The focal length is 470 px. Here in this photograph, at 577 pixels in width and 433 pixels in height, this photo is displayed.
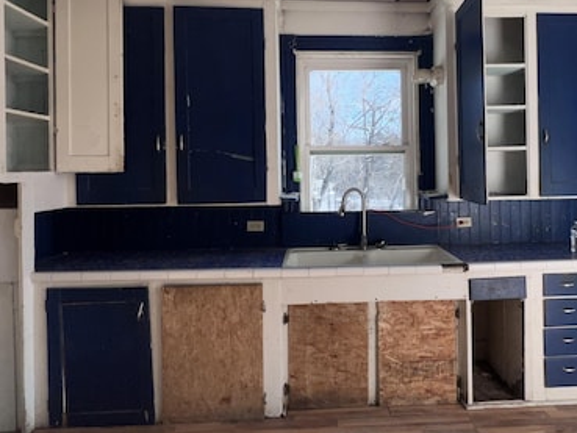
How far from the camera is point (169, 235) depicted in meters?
3.19

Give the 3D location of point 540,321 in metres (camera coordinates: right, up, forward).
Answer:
(1.42, -0.58, 2.57)

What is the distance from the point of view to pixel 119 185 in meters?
2.94

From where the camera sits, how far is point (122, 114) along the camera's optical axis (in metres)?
2.83

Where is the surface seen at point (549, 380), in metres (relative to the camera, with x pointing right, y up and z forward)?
(1.48, -0.92, 2.61)

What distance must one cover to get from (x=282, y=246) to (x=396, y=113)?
1.20 meters

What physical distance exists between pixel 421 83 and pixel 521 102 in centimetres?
66

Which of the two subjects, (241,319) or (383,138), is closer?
(241,319)

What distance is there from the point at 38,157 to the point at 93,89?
47 centimetres

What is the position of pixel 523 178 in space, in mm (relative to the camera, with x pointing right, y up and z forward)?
(1541, 247, 2937)

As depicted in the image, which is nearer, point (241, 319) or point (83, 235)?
point (241, 319)

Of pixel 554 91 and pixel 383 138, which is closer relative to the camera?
pixel 554 91

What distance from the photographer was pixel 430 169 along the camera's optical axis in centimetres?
311

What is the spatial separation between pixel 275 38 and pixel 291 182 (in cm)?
94

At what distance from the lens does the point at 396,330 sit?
265cm

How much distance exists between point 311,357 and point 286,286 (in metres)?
0.43

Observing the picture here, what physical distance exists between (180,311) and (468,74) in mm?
2017

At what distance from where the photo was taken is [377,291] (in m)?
2.61

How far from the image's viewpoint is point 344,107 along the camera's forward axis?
3.20m

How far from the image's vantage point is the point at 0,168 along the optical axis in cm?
233

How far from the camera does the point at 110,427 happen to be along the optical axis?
272 cm
